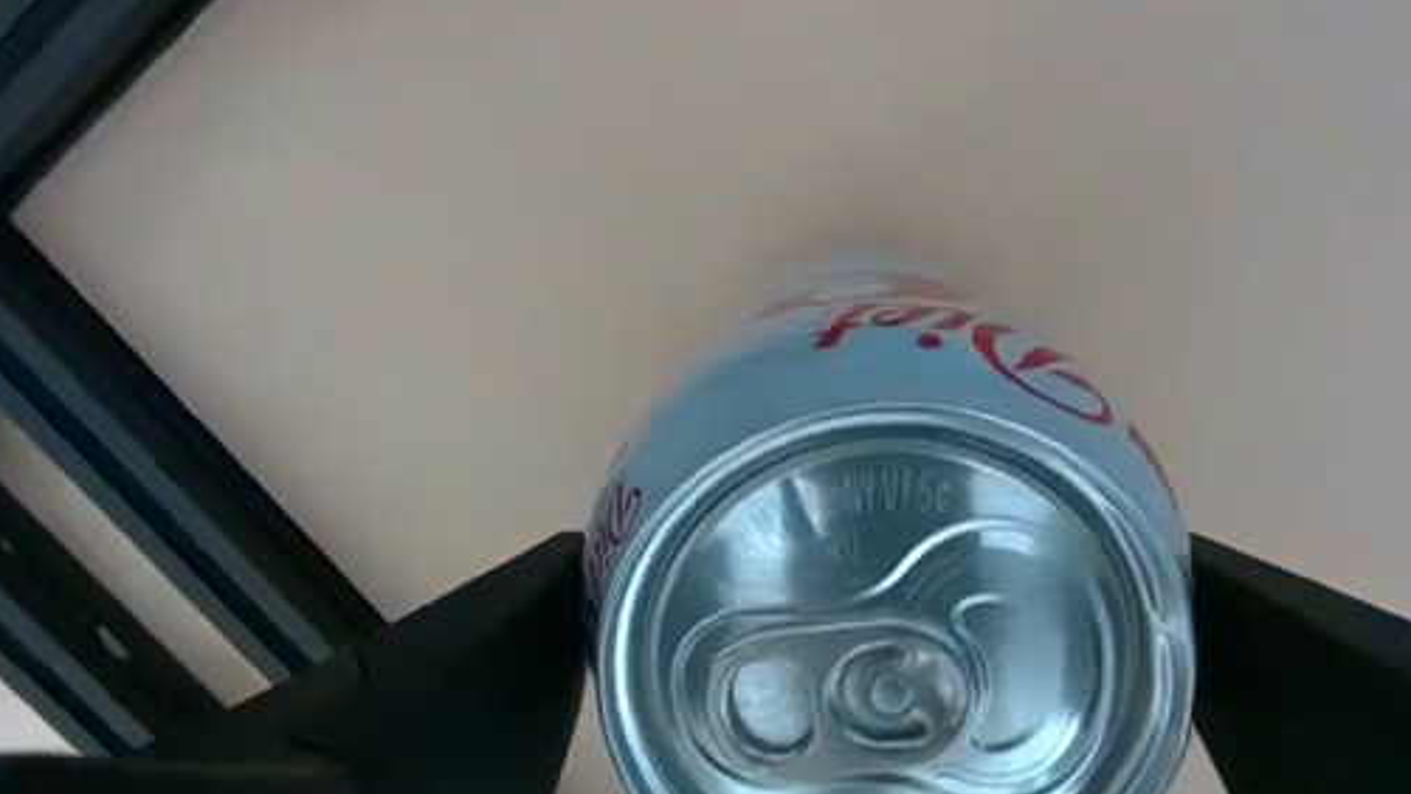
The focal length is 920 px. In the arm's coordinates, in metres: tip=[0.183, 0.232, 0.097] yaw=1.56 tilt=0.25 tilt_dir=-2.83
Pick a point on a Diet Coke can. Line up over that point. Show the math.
Diet Coke can: at (885, 646)
Going straight down, the gripper lands at: (878, 576)
Offset right in the picture ≈ 0.001 m
Offset up in the picture ≈ 0.001 m
Picture right, in the arm's axes = (cos(yaw), sin(yaw)) = (cos(1.56), sin(1.56)) = (0.011, 1.000)
Picture up, in the arm's axes = (-sin(yaw), cos(yaw)) = (-1.000, 0.011)
Move = offset right × picture right + offset up × picture up = 0.001 × (0.011, 1.000) + 0.001 × (-1.000, 0.011) = (-0.001, 0.001) m
New position = tip + move = (0.183, 0.232) + (-0.001, 0.001) = (0.182, 0.233) m
Distance to move = √((-0.001)² + 0.001²) = 0.001 m
Lined up already (within 0.02 m)? 0.001 < 0.02, so yes
